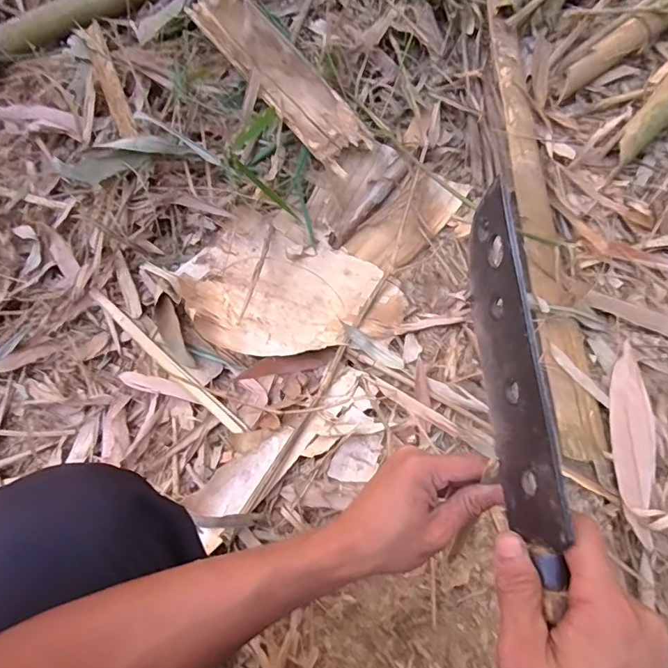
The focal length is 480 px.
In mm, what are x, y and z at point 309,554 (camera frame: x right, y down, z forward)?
(-17, 150, 325)

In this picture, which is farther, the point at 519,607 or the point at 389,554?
the point at 389,554

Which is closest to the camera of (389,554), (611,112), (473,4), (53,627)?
(53,627)

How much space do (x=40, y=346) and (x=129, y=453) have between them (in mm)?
269

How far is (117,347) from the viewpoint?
830 mm

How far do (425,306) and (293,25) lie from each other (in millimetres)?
630

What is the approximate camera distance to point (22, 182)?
2.960 ft

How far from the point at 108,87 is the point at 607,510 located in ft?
3.561

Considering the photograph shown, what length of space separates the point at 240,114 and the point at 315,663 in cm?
89.6

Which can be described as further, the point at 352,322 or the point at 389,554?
the point at 352,322

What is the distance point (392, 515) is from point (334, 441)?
1.184 ft

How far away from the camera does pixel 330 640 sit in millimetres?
603

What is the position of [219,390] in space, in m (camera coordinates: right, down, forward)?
(-0.178, 0.088, 0.753)

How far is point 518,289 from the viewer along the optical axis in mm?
279

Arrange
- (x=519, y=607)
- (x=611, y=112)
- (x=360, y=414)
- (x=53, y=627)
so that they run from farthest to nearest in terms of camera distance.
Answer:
(x=611, y=112), (x=360, y=414), (x=53, y=627), (x=519, y=607)

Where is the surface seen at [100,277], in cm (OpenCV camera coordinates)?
(-40.8, -9.8, 85.7)

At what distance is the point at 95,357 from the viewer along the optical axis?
827 millimetres

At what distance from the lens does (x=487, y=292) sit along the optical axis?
315 mm

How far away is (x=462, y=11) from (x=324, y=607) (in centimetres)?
102.9

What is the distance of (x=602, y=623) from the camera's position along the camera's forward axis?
215 millimetres

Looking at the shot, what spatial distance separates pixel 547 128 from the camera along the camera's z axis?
0.827 m

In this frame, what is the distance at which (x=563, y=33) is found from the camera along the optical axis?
2.916 feet

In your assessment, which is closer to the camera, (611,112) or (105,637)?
(105,637)
